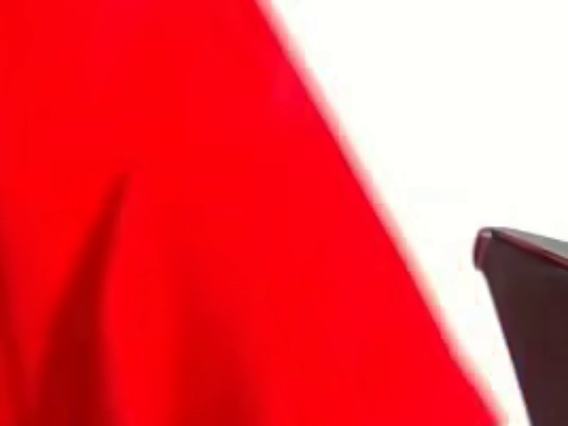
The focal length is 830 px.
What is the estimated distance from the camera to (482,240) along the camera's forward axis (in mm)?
110

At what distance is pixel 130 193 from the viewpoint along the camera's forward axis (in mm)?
162

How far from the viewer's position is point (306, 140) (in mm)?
183

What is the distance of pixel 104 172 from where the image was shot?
164mm

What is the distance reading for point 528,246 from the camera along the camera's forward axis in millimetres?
100

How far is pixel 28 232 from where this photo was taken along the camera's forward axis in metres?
0.151

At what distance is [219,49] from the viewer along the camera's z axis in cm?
18.9

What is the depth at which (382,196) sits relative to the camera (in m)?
0.182

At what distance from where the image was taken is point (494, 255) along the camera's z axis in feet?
0.352
